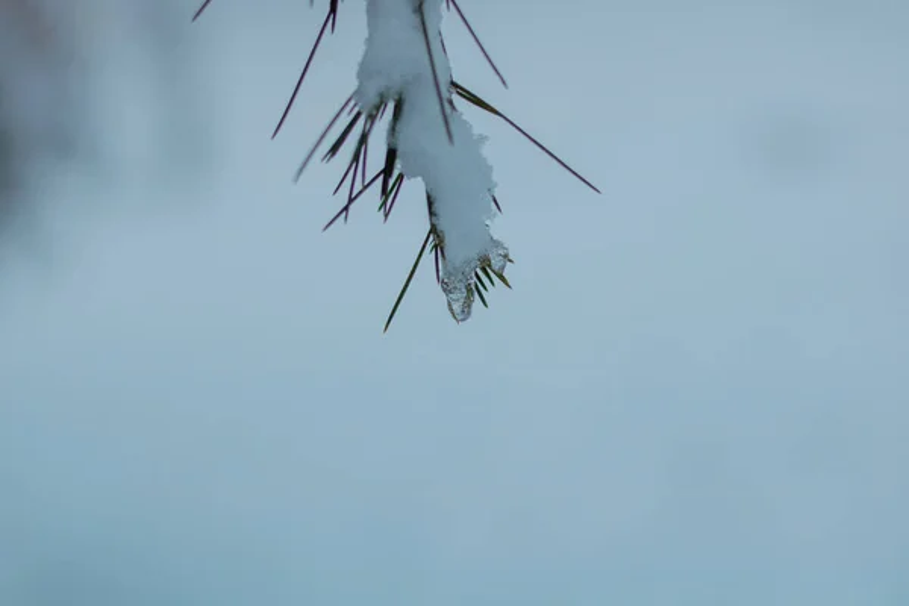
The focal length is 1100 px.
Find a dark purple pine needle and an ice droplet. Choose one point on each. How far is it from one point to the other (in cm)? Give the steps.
Dark purple pine needle: at (518, 129), depth ~ 23.0 cm
Ice droplet: at (465, 279), depth ~ 23.8 cm
Offset in the image plane ~ 3.3 cm
Depth offset = 23.8 - 23.0 = 0.8 cm
Distance = sqrt(offset in the image plane**2 + depth offset**2) = sqrt(3.3**2 + 0.8**2) = 3.4 cm
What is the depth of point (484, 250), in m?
0.235
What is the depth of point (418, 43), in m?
0.227
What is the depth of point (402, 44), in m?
0.226
